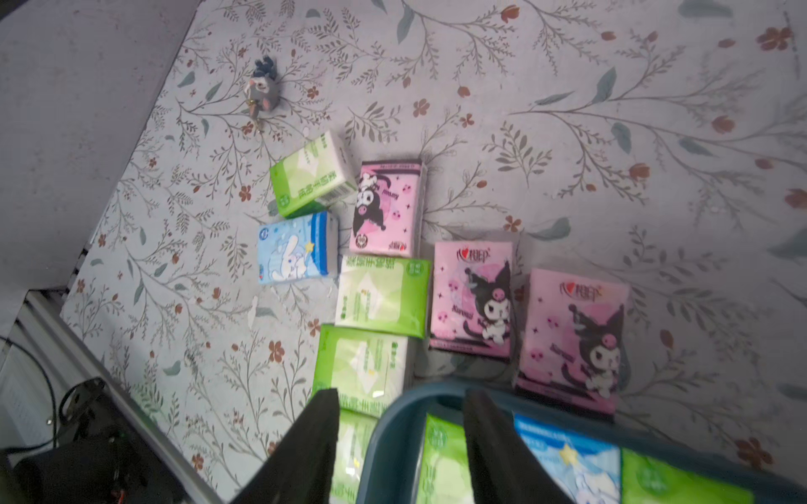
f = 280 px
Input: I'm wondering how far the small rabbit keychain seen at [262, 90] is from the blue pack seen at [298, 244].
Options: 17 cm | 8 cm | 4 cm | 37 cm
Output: 17 cm
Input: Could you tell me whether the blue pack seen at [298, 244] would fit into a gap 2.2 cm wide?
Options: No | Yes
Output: No
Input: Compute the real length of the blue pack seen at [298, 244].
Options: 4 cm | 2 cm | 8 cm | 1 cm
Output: 8 cm
